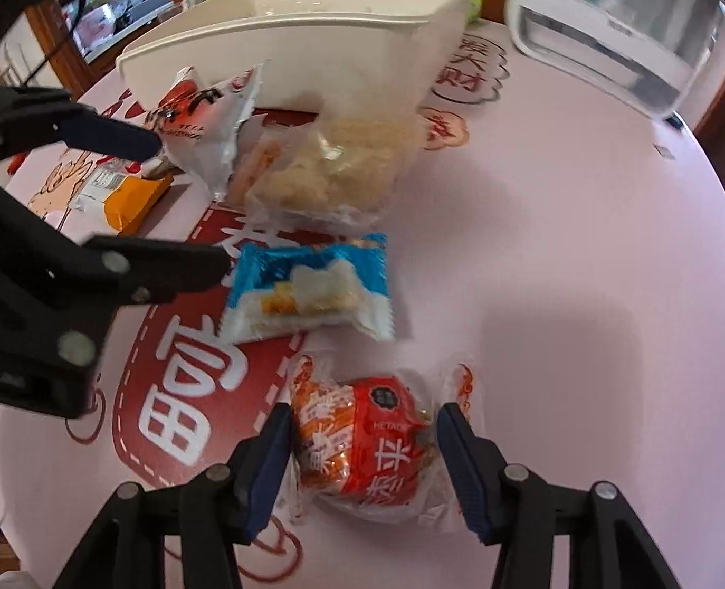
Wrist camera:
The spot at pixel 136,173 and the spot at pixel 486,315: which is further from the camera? The spot at pixel 136,173.
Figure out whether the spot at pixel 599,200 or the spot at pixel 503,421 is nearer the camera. The spot at pixel 503,421.
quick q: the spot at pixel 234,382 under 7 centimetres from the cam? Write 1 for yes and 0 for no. 0
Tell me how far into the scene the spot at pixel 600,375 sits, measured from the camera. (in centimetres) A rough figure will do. About 13 centimetres.
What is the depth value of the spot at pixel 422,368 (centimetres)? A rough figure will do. About 13 centimetres.
